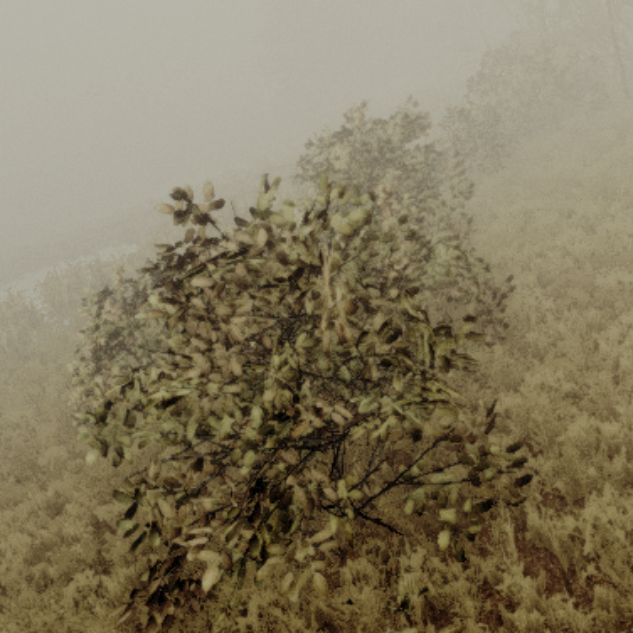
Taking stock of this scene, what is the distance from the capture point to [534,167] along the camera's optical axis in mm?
14705

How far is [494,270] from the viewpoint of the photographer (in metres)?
9.90

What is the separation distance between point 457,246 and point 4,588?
7.10m

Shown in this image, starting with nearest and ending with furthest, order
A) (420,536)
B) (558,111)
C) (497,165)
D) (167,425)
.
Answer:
1. (167,425)
2. (420,536)
3. (497,165)
4. (558,111)

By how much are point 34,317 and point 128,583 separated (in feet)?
45.9

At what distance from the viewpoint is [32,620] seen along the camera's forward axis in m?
5.23

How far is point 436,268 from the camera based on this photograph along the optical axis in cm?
707

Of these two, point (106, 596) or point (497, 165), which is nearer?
point (106, 596)

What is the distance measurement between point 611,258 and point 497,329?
2727 millimetres

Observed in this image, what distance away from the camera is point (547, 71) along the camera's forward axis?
1885cm

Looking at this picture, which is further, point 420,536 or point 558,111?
point 558,111

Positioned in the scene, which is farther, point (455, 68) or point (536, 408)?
point (455, 68)

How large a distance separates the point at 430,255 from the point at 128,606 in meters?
5.22

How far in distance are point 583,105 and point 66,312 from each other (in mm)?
18830

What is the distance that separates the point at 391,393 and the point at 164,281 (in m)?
2.29

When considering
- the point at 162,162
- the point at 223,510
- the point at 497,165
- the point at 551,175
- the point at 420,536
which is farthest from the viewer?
the point at 162,162

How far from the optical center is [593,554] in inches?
177

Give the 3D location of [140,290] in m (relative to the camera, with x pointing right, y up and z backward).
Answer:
(-3.15, 0.50, -9.30)

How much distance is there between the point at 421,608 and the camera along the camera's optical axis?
4.84 m

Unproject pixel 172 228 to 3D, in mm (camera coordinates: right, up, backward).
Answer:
(-5853, 3632, -20990)

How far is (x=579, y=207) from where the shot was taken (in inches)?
411
